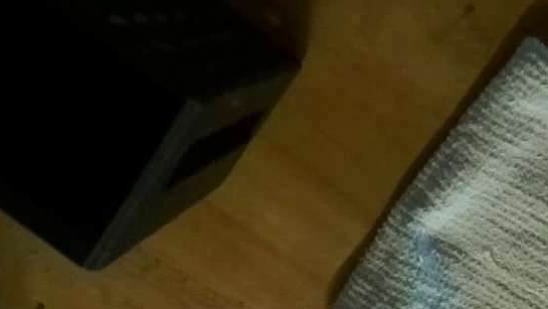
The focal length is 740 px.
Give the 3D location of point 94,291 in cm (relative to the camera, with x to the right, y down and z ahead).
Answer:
(-10.2, 7.9, 44.0)

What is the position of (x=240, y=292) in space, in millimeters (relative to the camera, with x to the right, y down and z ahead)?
(-18, 77, 414)

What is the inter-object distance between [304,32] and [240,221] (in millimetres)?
106

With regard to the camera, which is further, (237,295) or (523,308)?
(237,295)

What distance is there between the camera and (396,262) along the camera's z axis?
366 mm

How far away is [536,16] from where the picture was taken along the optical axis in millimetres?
338

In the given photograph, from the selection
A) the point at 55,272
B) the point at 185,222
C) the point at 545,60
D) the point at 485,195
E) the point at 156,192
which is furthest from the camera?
the point at 55,272

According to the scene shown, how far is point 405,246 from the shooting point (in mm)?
362

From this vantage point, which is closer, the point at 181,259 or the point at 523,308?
the point at 523,308

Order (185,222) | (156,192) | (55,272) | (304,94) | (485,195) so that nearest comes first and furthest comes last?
(156,192), (485,195), (304,94), (185,222), (55,272)

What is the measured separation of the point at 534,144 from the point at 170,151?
175 millimetres

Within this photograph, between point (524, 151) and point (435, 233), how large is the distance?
60 millimetres

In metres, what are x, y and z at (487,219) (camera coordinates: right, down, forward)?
(0.105, 0.032, 0.353)

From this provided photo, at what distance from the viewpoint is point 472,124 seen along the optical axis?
342 millimetres

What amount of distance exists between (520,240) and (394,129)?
0.08 meters

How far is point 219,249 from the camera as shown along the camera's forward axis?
41.2cm

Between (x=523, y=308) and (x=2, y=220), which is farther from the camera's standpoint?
(x=2, y=220)

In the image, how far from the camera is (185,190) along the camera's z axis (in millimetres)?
325

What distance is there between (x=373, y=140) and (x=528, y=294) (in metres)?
0.11

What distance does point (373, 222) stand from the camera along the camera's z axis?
0.38 m

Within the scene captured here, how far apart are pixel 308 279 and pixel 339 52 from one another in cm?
12.2

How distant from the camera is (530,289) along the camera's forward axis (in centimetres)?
35.6

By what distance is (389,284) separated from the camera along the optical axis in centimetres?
36.8
